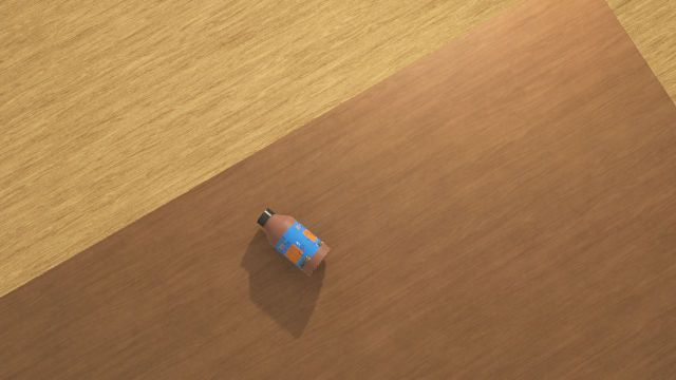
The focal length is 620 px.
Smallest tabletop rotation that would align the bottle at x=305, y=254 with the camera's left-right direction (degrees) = 39
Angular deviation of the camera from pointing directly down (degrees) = 7
